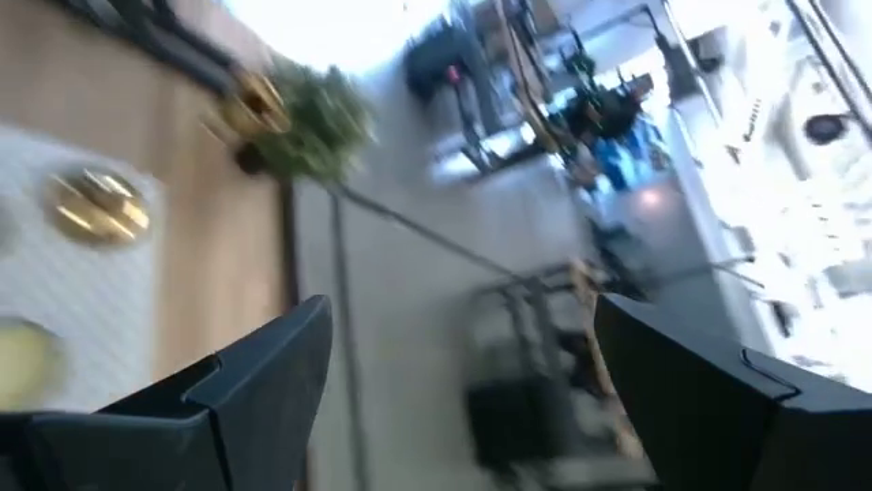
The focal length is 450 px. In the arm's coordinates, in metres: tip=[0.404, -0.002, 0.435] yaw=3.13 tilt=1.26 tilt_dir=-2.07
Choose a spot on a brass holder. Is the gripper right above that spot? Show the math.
Brass holder: pixel (96, 203)
Where the gripper would land: left of the image
Error right in the image: about -0.031 m (measured in the arm's xy plane; from this camera angle, the point appears right of the landing spot)
Error up in the image: about 0.180 m
Image right, in the arm's axes = (cos(yaw), sin(yaw)) = (cos(3.13), sin(3.13)) = (-1.000, 0.012)
Image up, in the arm's axes = (-sin(yaw), cos(yaw)) = (-0.012, -1.000)
Move = error right * image right + error up * image up = -0.031 * (-1.000, 0.012) + 0.180 * (-0.012, -1.000) = (0.029, -0.180) m
Goal = tip + move = (0.404, -0.002) + (0.029, -0.180) = (0.433, -0.182) m
Distance to move = sqrt(0.029^2 + (-0.180)^2) = 0.182 m
Lined up (within 0.02 m)? 0.182 >= 0.02, so no
